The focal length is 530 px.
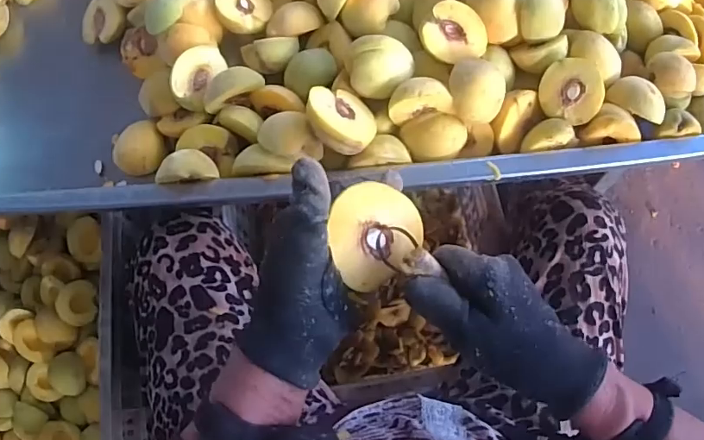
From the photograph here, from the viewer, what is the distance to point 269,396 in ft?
1.091

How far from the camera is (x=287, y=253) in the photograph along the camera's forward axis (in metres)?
0.332

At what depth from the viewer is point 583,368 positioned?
0.291 meters

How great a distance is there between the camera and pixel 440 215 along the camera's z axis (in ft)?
2.631

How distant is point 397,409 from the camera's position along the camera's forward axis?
47.1 cm

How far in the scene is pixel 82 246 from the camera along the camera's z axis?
685 mm

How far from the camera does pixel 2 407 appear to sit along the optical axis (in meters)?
0.630
